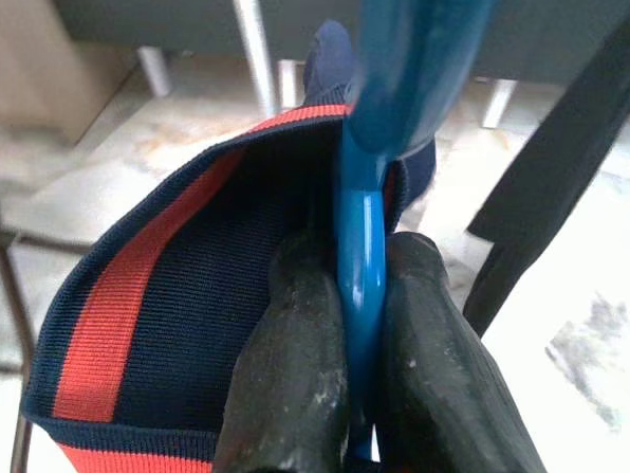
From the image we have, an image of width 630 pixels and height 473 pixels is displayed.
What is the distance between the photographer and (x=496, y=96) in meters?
1.17

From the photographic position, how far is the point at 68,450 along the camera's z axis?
0.279 feet

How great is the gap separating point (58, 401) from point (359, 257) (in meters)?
0.07

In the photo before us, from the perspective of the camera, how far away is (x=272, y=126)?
0.271 ft

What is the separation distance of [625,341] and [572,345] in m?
0.11

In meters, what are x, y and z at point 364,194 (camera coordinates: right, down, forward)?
(0.008, -0.007, 0.074)

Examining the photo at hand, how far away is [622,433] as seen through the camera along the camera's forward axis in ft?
2.46

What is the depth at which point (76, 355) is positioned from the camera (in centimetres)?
9.1

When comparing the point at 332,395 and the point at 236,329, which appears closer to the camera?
the point at 332,395

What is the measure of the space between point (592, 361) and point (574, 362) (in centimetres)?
3.6

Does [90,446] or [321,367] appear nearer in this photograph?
[321,367]

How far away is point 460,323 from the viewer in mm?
64

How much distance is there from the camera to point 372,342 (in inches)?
2.80

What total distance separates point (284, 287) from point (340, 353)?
1.5 cm

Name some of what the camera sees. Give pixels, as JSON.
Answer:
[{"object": "blue hanger", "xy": [362, 289]}]

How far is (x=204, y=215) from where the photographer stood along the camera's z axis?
4.03 inches

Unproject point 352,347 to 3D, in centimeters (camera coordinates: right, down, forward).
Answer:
(0.6, 1.8, 7.1)

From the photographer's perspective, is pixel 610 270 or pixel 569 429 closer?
pixel 569 429
